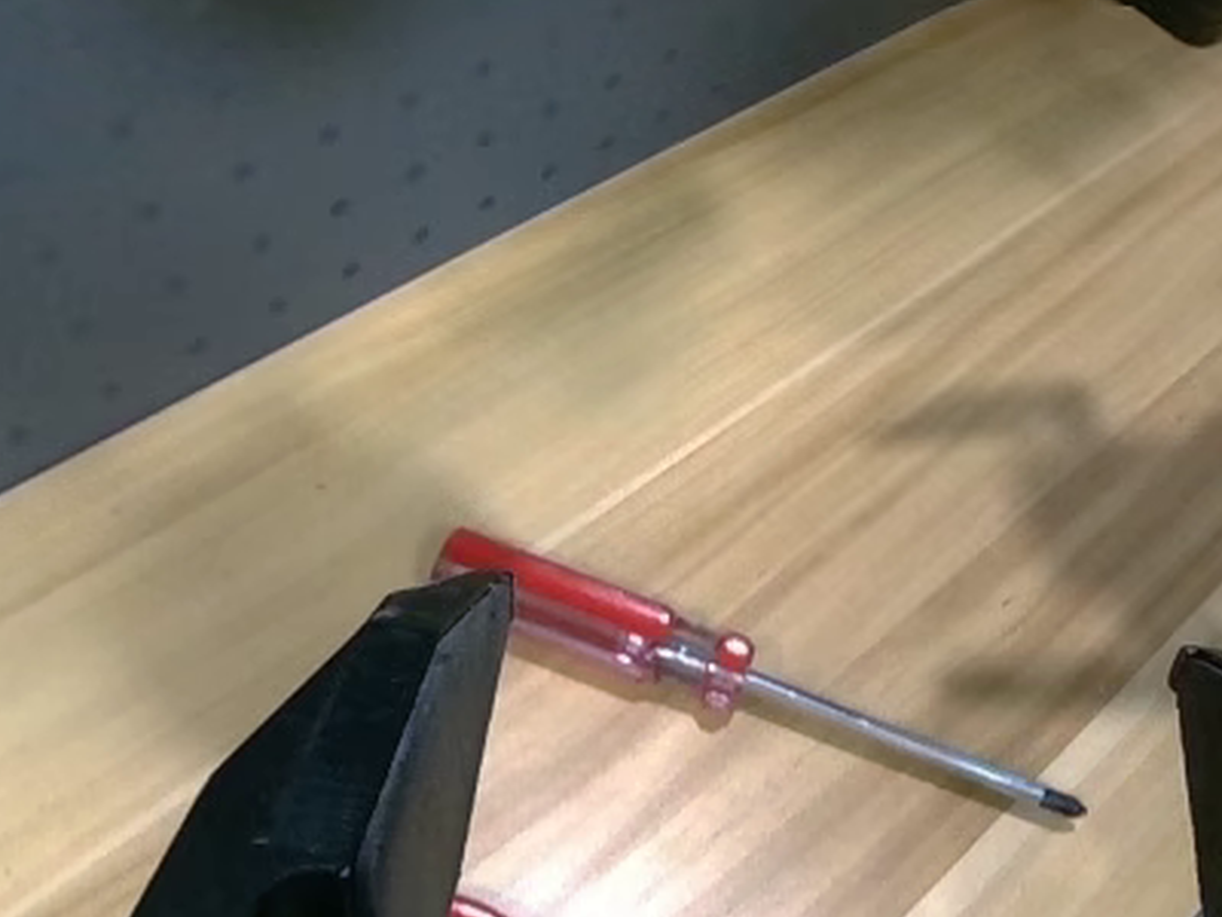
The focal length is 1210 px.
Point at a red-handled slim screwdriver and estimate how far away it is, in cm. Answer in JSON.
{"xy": [636, 634], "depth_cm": 30.6}
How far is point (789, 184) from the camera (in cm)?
41.6
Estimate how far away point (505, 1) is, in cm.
32.3
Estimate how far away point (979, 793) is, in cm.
31.4
